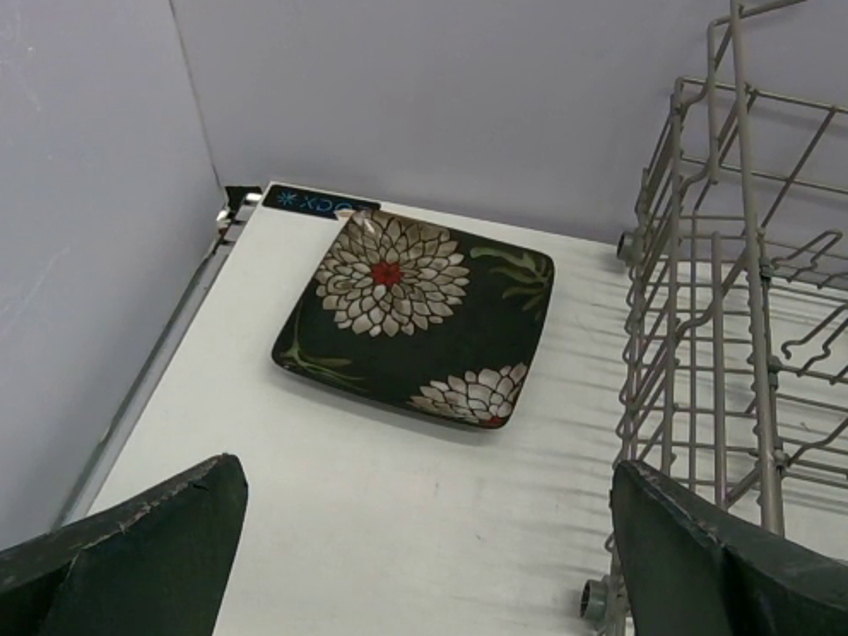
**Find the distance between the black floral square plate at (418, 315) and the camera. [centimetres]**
56.0 centimetres.

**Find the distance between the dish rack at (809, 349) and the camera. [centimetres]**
57.0 centimetres.

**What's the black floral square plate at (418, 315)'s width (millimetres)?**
193 millimetres.

